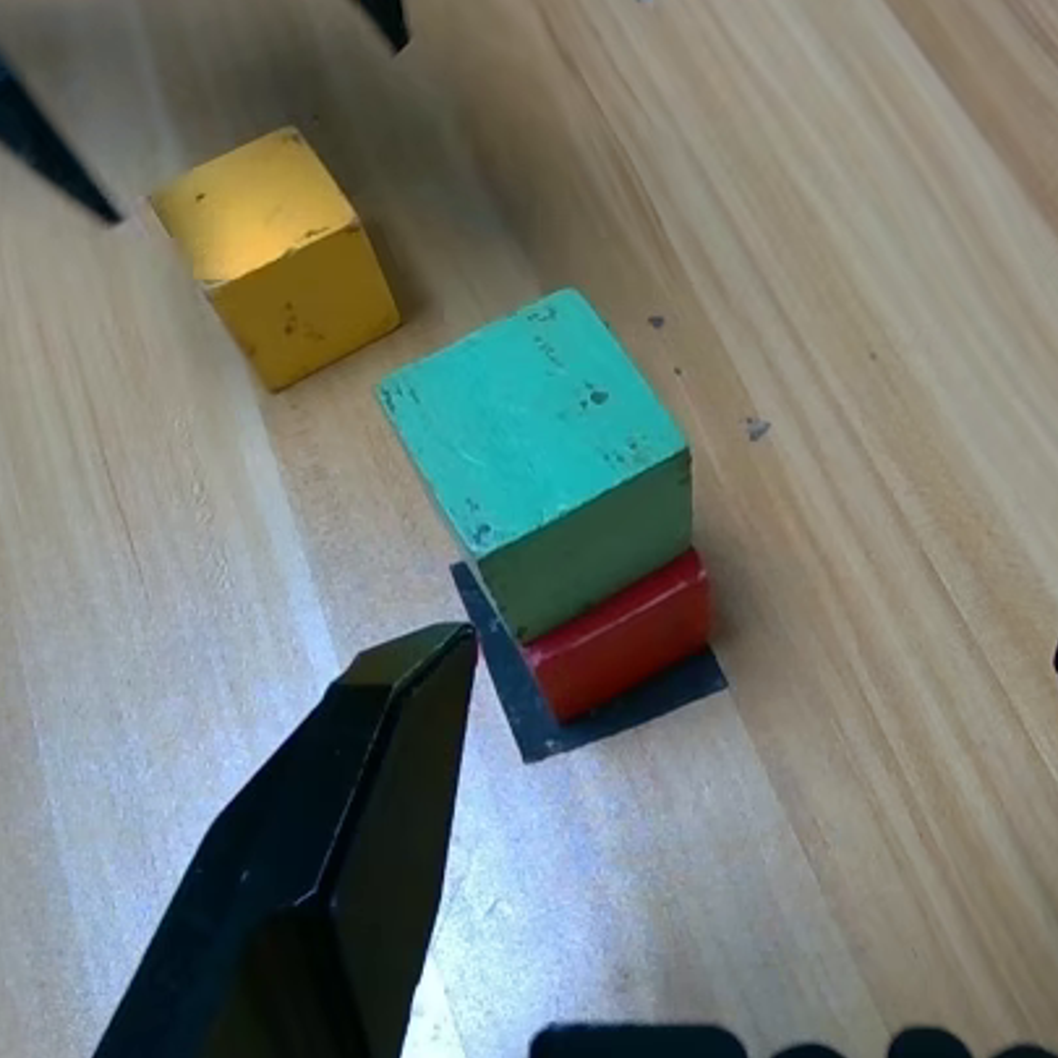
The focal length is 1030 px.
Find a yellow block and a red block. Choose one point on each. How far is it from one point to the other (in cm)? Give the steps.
Yellow block: at (278, 257), depth ≈ 24.3 cm
Red block: at (623, 636), depth ≈ 21.1 cm
Difference in the image plane ≈ 12.3 cm
Depth difference = 24.3 - 21.1 = 3.2 cm
Straight-line distance = √(difference in the image plane² + depth difference²) = √(12.3² + 3.2²) = 12.7 cm
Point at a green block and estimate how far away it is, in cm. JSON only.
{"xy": [547, 461], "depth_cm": 17.6}
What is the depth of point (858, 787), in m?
0.23
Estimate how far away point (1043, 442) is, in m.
0.27
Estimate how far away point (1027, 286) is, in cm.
28.6
